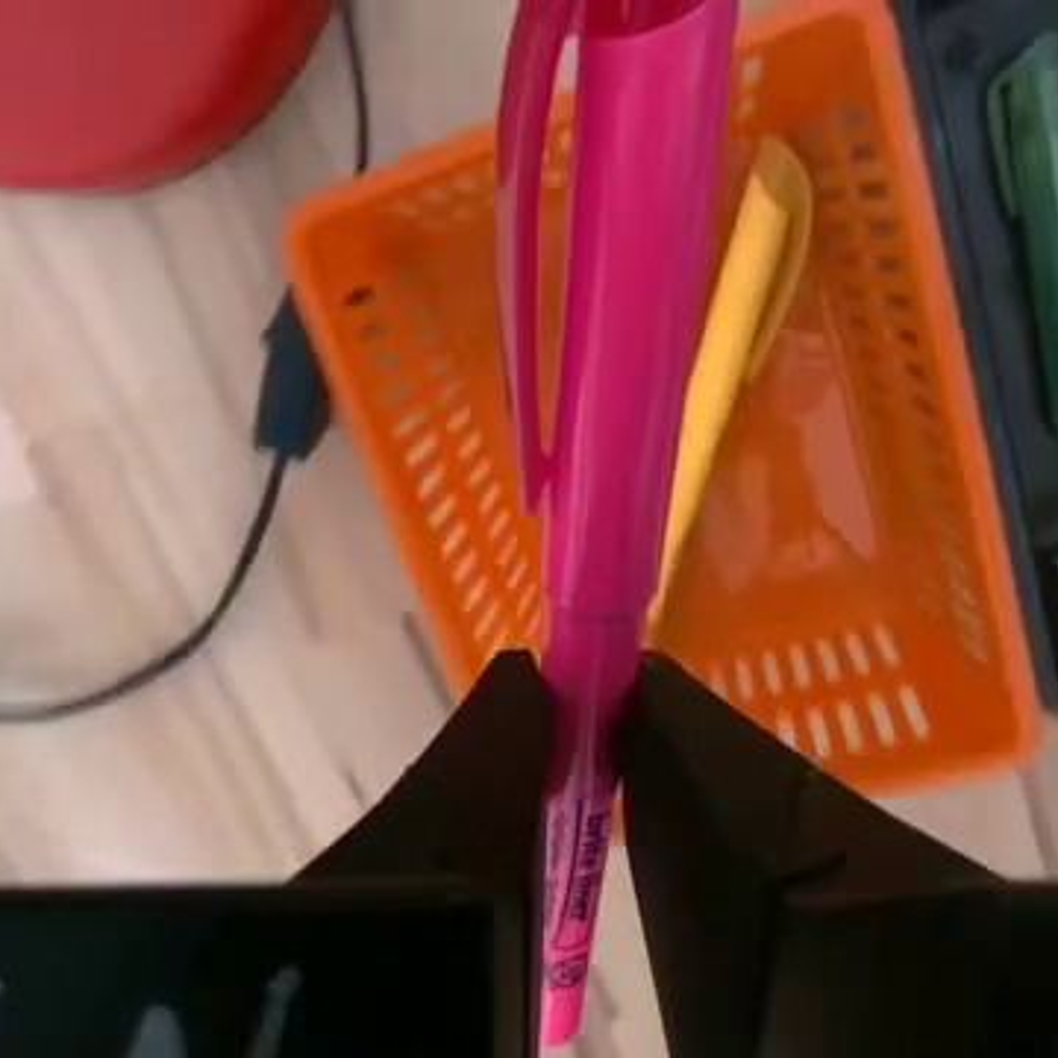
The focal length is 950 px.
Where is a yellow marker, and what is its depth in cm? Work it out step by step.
Position in the image: (736, 310)
Edge pixels: (658, 632), (795, 151)
Span in the image = √((795 − 658)² + (632 − 151)²) = 500 px
Physical span ≈ 12.2 cm
Depth = focal length × physical span ÷ span in the image = 950 × 12.2 ÷ 500 = 23.2 cm
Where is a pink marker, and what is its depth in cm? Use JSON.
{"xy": [601, 383], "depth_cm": 7.9}
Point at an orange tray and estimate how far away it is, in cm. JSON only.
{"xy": [844, 589], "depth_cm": 24.3}
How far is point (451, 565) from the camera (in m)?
0.208
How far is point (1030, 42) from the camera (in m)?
0.195
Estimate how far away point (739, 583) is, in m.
0.248
